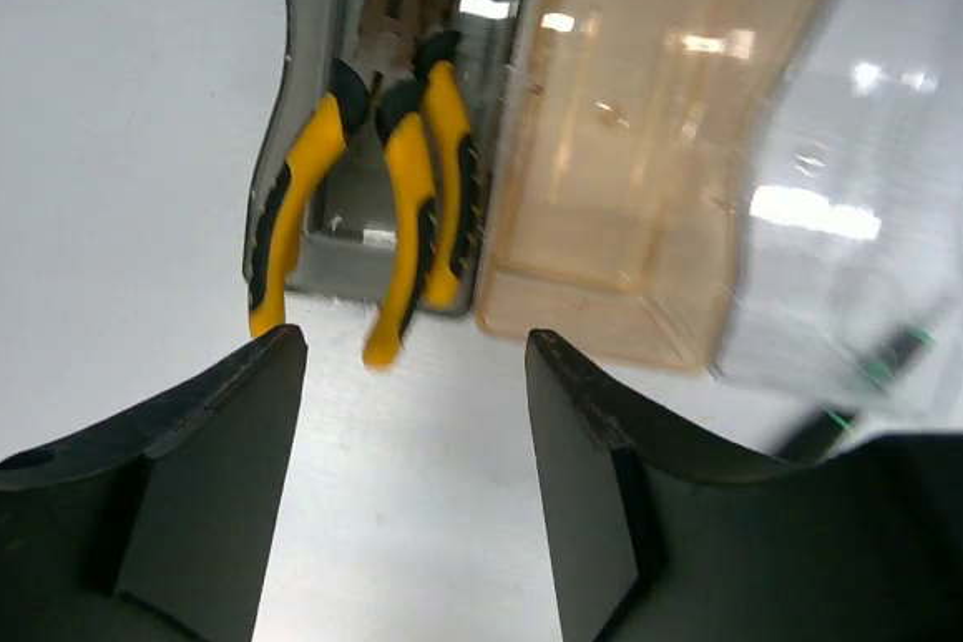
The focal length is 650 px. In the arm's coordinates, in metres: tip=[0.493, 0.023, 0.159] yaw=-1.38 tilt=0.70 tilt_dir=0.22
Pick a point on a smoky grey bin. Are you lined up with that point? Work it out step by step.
Smoky grey bin: at (294, 58)
Spot straight below the gripper: (425, 284)
Offset right in the image ≈ -0.047 m
Offset up in the image ≈ 0.073 m
Image right, in the arm's axes = (cos(yaw), sin(yaw)) = (cos(-1.38), sin(-1.38)) = (0.190, -0.982)
Image up, in the arm's axes = (-sin(yaw), cos(yaw)) = (0.982, 0.190)
Move = offset right * image right + offset up * image up = -0.047 * (0.190, -0.982) + 0.073 * (0.982, 0.190) = (0.063, 0.060) m
Goal = tip + move = (0.493, 0.023) + (0.063, 0.060) = (0.556, 0.083) m
Distance to move = sqrt(0.063^2 + 0.060^2) = 0.087 m
Lined up (within 0.02 m)? 0.087 >= 0.02, so no
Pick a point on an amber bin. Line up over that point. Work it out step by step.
Amber bin: at (659, 108)
Spot straight below the gripper: (425, 284)
Offset right in the image ≈ 0.091 m
Offset up in the image ≈ 0.060 m
Image right, in the arm's axes = (cos(yaw), sin(yaw)) = (cos(-1.38), sin(-1.38)) = (0.190, -0.982)
Image up, in the arm's axes = (-sin(yaw), cos(yaw)) = (0.982, 0.190)
Move = offset right * image right + offset up * image up = 0.091 * (0.190, -0.982) + 0.060 * (0.982, 0.190) = (0.076, -0.078) m
Goal = tip + move = (0.493, 0.023) + (0.076, -0.078) = (0.569, -0.055) m
Distance to move = sqrt(0.076^2 + (-0.078)^2) = 0.109 m
Lined up before the move (within 0.02 m)? 0.109 >= 0.02, so no
